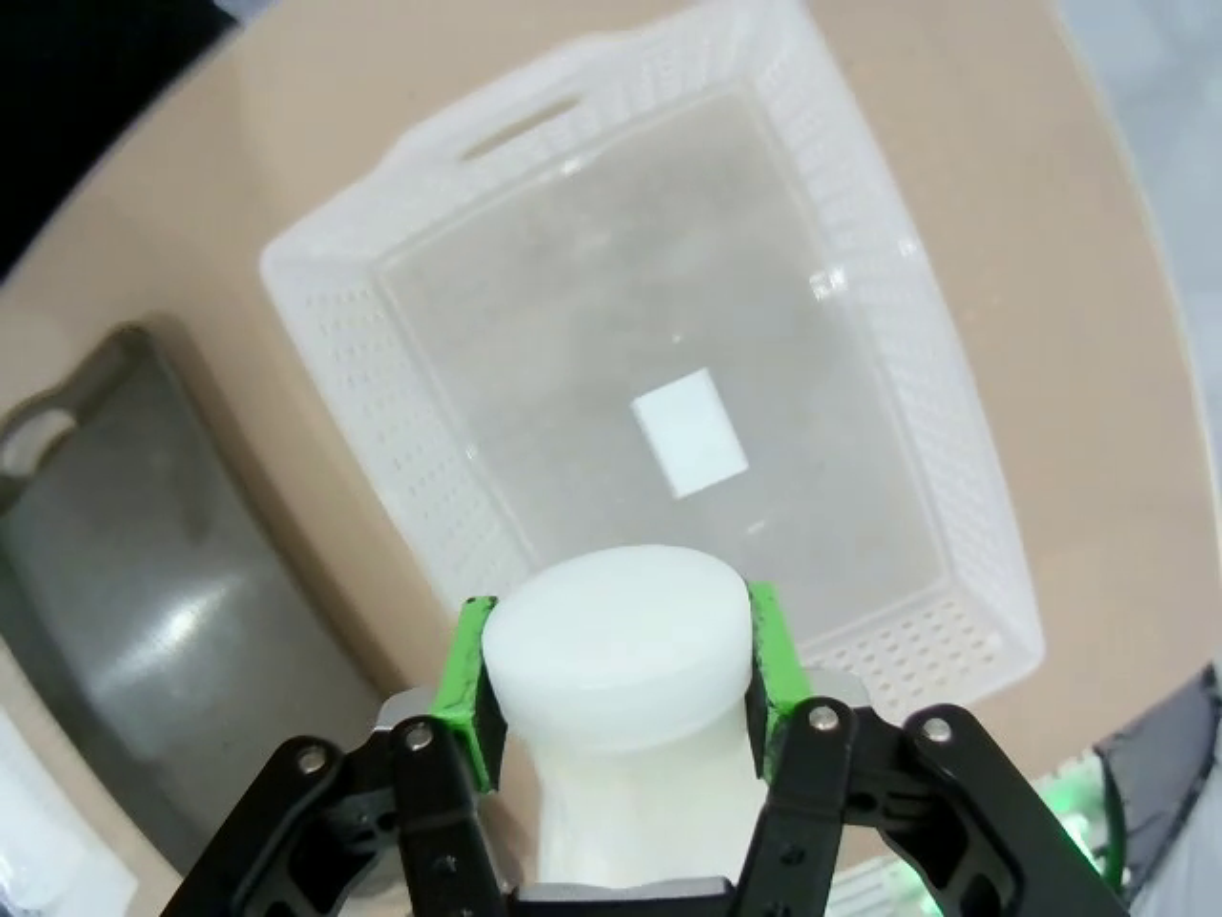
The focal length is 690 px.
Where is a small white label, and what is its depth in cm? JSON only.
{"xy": [680, 415], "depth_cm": 30.6}
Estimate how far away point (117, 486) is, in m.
0.33
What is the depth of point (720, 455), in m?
0.31
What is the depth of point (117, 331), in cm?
28.0
